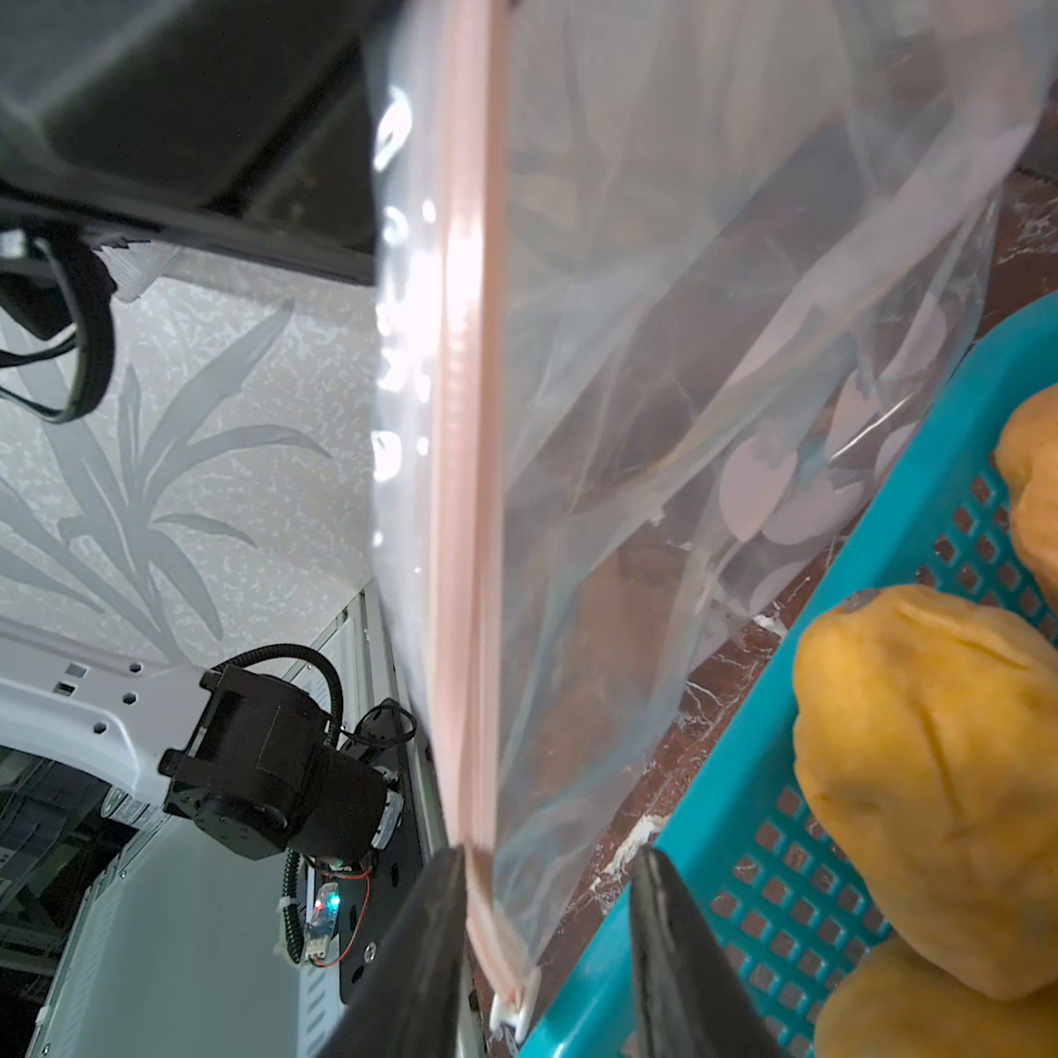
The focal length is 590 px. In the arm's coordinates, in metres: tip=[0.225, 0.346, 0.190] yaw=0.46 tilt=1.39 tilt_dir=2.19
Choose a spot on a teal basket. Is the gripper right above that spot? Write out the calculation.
Teal basket: pixel (741, 857)
Spot straight below the gripper: (546, 872)
Offset right in the image ≈ -0.004 m
Offset up in the image ≈ 0.031 m
Image right, in the arm's axes = (cos(yaw), sin(yaw)) = (cos(0.46), sin(0.46)) = (0.896, 0.444)
Image up, in the arm's axes = (-sin(yaw), cos(yaw)) = (-0.444, 0.896)
Move = offset right × image right + offset up × image up = -0.004 × (0.896, 0.444) + 0.031 × (-0.444, 0.896) = (-0.017, 0.026) m
New position = tip + move = (0.225, 0.346) + (-0.017, 0.026) = (0.208, 0.372) m
Distance to move = √((-0.017)² + 0.026²) = 0.031 m
Lined up (within 0.02 m)? 0.031 ≥ 0.02, so no
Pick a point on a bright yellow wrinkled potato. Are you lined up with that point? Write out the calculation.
Bright yellow wrinkled potato: pixel (959, 747)
Spot straight below the gripper: (546, 872)
Offset right in the image ≈ 0.058 m
Offset up in the image ≈ 0.026 m
Image right, in the arm's axes = (cos(yaw), sin(yaw)) = (cos(0.46), sin(0.46)) = (0.896, 0.444)
Image up, in the arm's axes = (-sin(yaw), cos(yaw)) = (-0.444, 0.896)
Move = offset right × image right + offset up × image up = 0.058 × (0.896, 0.444) + 0.026 × (-0.444, 0.896) = (0.040, 0.049) m
New position = tip + move = (0.225, 0.346) + (0.040, 0.049) = (0.265, 0.395) m
Distance to move = √(0.040² + 0.049²) = 0.063 m
Lined up (within 0.02 m)? 0.063 ≥ 0.02, so no
